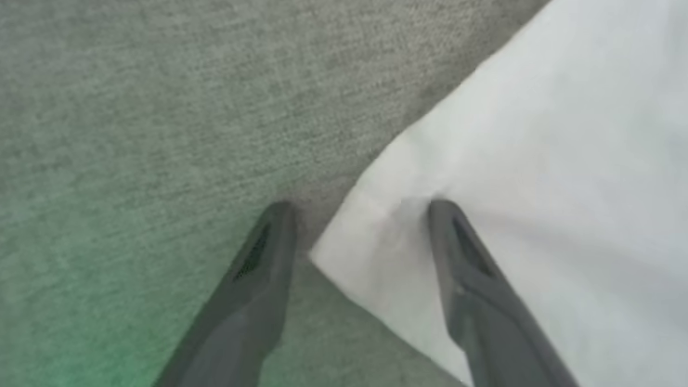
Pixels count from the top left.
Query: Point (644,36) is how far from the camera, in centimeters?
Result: Its depth is about 10.5 centimeters.
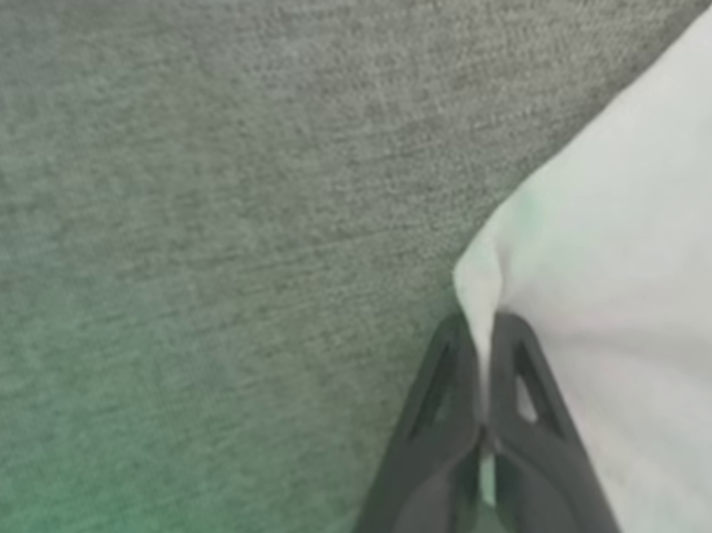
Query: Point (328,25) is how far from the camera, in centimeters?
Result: Its depth is about 9.5 centimeters.
